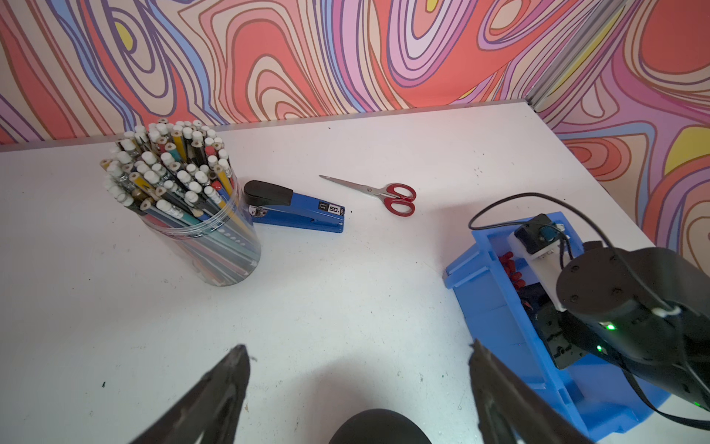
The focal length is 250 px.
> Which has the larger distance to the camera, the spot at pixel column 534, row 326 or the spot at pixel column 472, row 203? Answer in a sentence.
When the spot at pixel column 534, row 326 and the spot at pixel column 472, row 203 are compared by camera distance, the farther is the spot at pixel column 472, row 203.
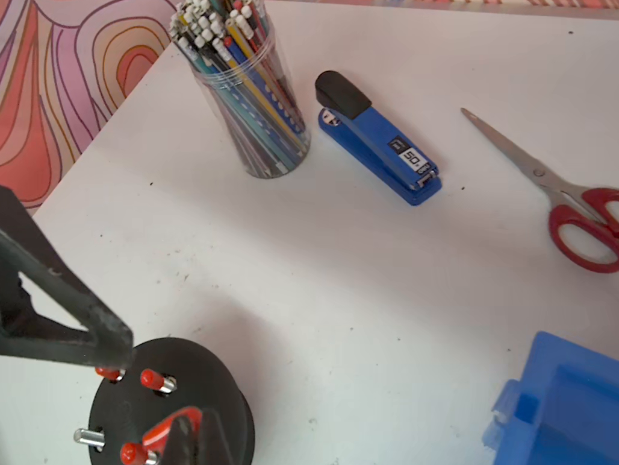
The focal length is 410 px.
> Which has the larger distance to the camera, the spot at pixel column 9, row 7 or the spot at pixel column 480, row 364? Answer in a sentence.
When the spot at pixel column 9, row 7 and the spot at pixel column 480, row 364 are compared by camera distance, the farther is the spot at pixel column 9, row 7.
